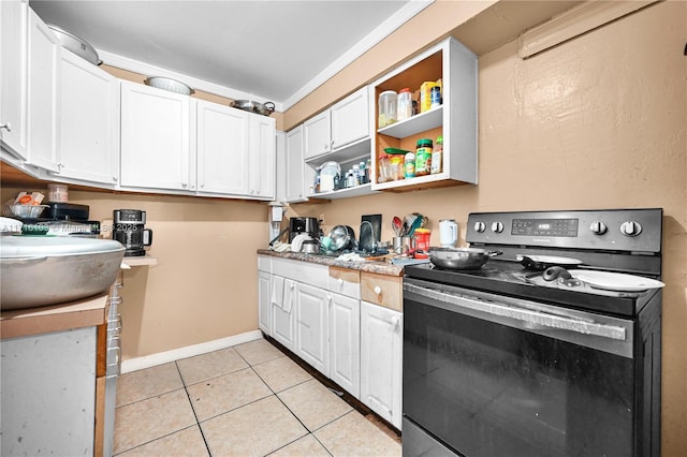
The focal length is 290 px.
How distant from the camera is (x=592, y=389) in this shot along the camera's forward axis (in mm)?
760

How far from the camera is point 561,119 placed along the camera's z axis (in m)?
1.39

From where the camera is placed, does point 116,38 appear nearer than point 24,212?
No

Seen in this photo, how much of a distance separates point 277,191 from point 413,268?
6.69ft

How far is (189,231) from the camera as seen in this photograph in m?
2.59

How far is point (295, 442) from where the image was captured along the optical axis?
151cm

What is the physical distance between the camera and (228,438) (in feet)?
5.07

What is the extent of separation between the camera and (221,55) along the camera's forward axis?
221 cm

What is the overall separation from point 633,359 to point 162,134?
2.78 metres

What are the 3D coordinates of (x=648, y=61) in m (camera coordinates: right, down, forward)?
(1.24, -0.68, 1.16)

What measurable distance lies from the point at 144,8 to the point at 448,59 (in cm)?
182

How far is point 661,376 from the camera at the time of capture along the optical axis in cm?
111

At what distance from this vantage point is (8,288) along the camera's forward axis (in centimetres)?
60

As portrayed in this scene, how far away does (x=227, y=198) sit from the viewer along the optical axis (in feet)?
8.80

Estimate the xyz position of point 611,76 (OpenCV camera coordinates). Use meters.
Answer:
(1.16, -0.66, 1.25)

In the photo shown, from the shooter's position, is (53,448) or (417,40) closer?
(53,448)

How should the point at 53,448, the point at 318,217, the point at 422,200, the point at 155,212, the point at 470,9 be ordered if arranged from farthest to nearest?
the point at 318,217 > the point at 155,212 > the point at 422,200 > the point at 470,9 > the point at 53,448

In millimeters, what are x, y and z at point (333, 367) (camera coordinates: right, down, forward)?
(-67, 909, 1881)

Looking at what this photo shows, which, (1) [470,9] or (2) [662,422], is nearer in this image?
(2) [662,422]

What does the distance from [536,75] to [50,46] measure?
2591mm

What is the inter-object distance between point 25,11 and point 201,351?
2.47 metres

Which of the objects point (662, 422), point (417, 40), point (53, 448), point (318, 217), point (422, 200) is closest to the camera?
point (53, 448)

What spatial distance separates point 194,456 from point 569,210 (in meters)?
2.13
